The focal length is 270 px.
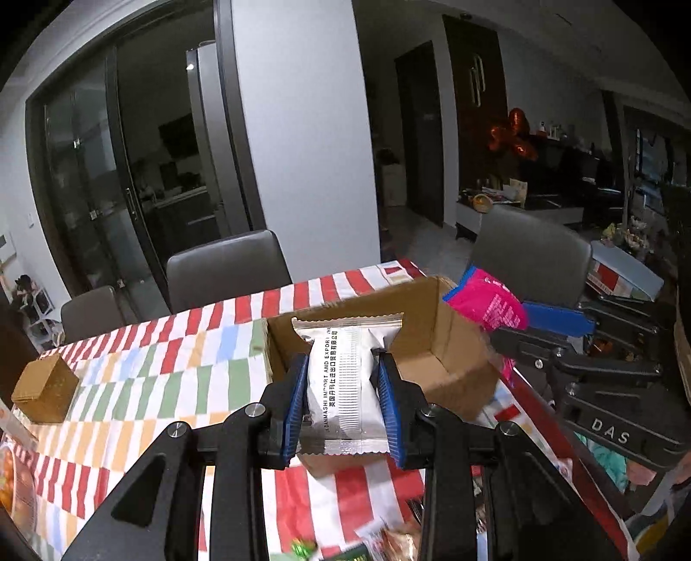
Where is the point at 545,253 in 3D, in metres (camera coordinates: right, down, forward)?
(0.538, -0.106, 0.546)

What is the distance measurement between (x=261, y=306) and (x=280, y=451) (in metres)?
0.55

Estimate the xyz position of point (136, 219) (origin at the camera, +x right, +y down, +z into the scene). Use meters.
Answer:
(-1.179, -0.425, 1.141)

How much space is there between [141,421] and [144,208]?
11.302 feet

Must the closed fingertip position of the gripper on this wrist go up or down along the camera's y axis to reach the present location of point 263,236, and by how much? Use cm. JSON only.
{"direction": "up", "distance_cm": 19.7}

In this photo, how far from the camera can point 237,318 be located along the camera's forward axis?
560mm

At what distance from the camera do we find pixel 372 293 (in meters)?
0.32

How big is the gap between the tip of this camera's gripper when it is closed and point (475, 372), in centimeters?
14.3

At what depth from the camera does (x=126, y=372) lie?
434 millimetres

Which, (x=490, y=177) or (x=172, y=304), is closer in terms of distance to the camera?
(x=172, y=304)

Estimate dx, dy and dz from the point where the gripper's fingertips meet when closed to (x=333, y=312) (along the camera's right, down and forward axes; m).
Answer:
(-0.010, -0.012, 0.180)

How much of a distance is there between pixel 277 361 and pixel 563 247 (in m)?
0.70

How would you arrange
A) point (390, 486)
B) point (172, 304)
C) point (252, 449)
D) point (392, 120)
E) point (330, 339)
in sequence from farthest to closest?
point (392, 120), point (172, 304), point (390, 486), point (330, 339), point (252, 449)

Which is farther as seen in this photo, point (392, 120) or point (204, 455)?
point (392, 120)

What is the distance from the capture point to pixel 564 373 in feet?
0.28

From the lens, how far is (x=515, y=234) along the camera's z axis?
24.61 inches

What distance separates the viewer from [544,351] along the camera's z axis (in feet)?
0.35

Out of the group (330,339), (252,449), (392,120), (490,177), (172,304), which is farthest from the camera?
(392,120)

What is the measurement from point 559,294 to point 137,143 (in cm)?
417.3

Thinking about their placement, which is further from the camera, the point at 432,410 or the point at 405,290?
the point at 405,290

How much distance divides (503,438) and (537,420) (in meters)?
0.34

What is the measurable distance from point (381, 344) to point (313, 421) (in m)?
0.04

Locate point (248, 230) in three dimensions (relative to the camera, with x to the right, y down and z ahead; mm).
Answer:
(-524, -353, 1389)

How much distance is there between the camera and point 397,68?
2409mm

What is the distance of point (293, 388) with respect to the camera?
0.10 meters

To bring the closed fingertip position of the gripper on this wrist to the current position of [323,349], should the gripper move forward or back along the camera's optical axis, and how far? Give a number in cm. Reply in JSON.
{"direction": "back", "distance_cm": 2.0}

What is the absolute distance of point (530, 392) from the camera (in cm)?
30.9
